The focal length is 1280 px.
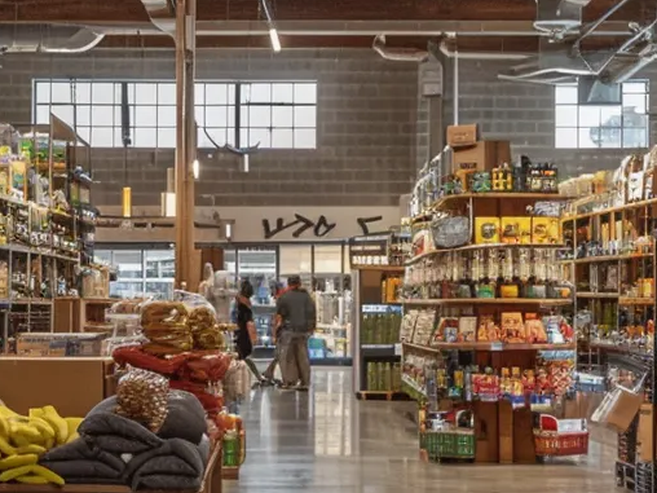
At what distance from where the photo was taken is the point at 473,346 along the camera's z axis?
1030cm

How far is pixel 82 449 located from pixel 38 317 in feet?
24.0

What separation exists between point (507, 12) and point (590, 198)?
15.3ft

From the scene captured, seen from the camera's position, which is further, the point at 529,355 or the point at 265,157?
the point at 265,157

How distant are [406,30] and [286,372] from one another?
5.07 metres

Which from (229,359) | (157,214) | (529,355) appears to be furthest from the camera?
(157,214)

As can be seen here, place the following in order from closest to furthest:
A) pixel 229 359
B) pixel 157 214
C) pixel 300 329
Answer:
pixel 229 359, pixel 300 329, pixel 157 214

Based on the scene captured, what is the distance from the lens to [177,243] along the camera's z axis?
41.4 feet

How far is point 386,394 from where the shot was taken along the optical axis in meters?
16.7

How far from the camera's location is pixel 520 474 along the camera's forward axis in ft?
31.6

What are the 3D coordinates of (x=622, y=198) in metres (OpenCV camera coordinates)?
(2.90, -0.47, 12.55)

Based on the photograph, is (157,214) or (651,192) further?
(157,214)

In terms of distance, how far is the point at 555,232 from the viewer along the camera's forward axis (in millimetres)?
10803

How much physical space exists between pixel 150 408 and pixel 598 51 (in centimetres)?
1508

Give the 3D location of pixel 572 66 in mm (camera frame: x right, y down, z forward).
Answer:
(3335, -2446, 17529)

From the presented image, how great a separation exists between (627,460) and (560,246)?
285 cm

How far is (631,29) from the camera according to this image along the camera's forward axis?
17.4 metres

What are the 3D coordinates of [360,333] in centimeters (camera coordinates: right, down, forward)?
(43, 117, 1718)

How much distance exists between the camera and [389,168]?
21.6m

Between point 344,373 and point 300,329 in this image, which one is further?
point 344,373

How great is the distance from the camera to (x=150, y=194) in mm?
21777

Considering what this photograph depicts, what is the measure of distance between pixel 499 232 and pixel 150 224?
10390 mm

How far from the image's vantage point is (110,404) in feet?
16.6
